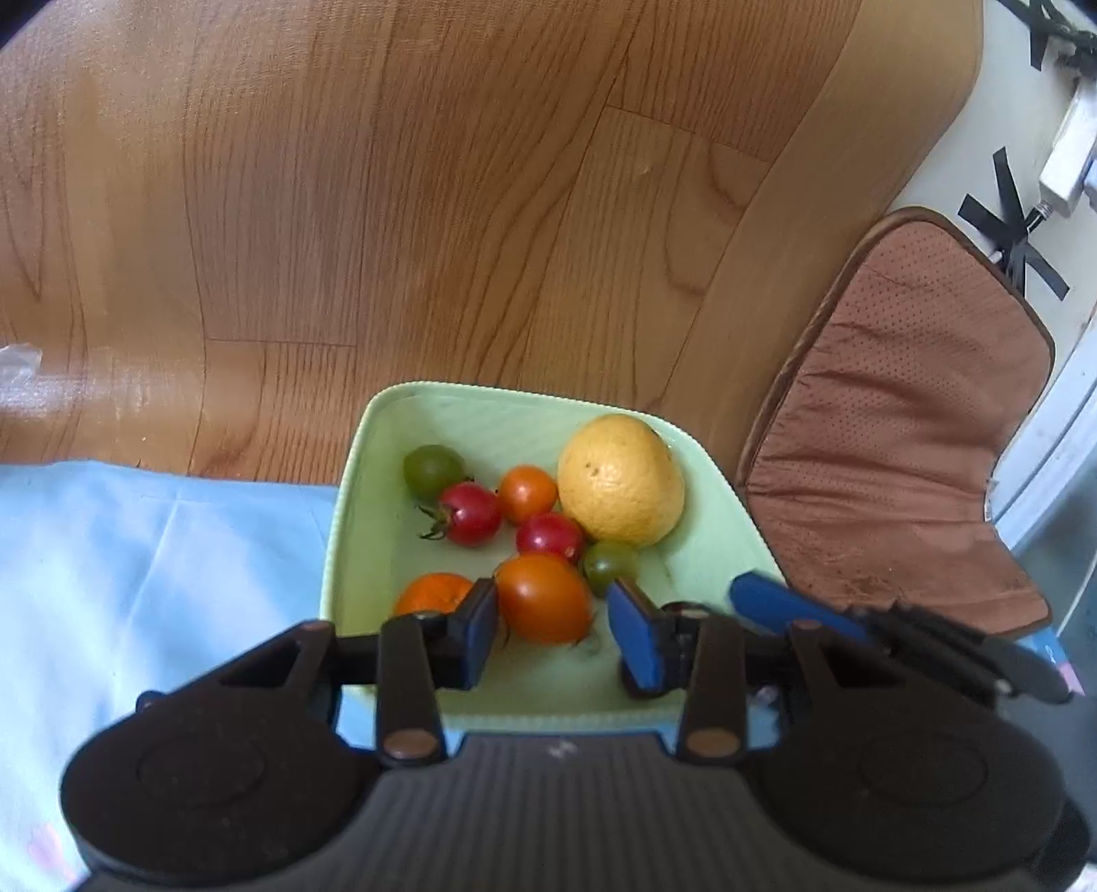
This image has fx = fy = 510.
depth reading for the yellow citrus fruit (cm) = 22.3
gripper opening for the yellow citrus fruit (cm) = 6.6
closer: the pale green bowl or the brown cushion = pale green bowl
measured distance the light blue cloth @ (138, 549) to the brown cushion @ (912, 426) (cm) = 50.0
